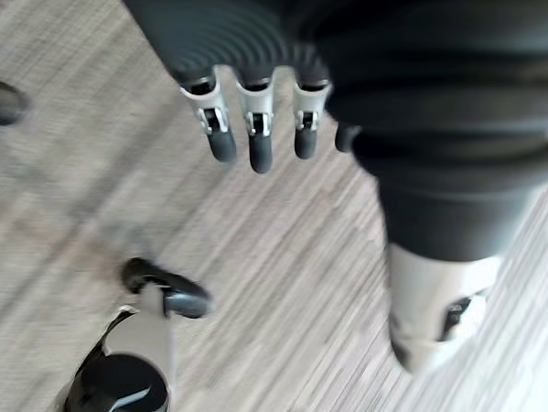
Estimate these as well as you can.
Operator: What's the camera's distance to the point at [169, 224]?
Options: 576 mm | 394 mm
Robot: 576 mm
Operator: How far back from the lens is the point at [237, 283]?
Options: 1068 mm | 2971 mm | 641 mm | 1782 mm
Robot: 641 mm
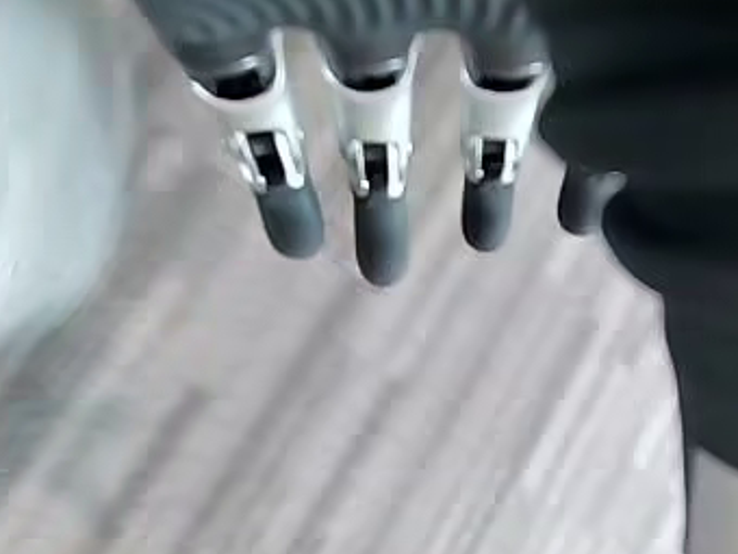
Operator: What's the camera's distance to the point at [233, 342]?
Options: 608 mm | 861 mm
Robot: 608 mm
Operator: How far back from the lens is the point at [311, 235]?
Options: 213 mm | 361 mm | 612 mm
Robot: 213 mm
